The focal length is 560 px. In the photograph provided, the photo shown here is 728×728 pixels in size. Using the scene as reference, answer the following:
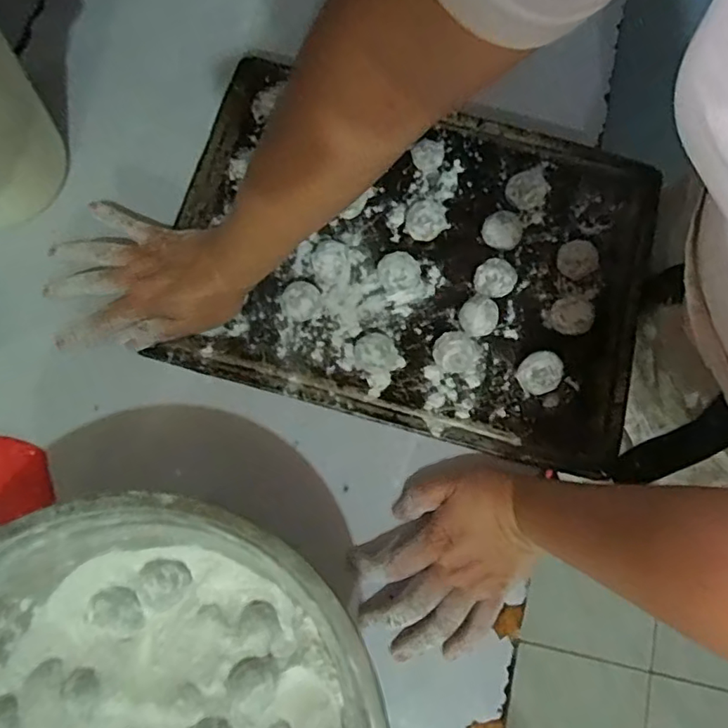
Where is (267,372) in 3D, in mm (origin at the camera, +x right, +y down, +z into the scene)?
(-88, 8, 512)

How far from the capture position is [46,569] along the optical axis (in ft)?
1.254

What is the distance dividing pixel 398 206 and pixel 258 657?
415 millimetres

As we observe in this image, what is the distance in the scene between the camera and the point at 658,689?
1.192 meters

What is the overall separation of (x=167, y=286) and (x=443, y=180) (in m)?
0.289

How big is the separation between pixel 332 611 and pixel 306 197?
0.868ft

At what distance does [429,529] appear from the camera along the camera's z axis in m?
0.462

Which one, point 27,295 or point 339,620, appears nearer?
point 339,620

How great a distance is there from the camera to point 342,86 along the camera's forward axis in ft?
1.033

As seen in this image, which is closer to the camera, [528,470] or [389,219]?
[528,470]

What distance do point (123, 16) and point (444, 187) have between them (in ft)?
1.305

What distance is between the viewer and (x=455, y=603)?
0.445 m

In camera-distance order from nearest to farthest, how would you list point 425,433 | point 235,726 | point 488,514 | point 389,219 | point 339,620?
point 339,620, point 235,726, point 488,514, point 425,433, point 389,219

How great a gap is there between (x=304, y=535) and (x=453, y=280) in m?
0.276

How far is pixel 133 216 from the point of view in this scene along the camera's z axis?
508 mm

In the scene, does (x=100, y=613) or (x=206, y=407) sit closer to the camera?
(x=100, y=613)

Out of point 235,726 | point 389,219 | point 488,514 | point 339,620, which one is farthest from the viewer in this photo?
point 389,219

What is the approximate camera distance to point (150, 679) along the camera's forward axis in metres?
0.395

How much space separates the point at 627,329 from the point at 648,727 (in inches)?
41.07

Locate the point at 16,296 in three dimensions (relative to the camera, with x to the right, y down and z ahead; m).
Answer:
(-0.319, -0.062, 0.517)

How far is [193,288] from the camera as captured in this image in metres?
0.475

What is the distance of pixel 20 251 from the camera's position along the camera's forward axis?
0.525 metres

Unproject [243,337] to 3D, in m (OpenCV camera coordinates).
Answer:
(-0.111, -0.024, 0.520)
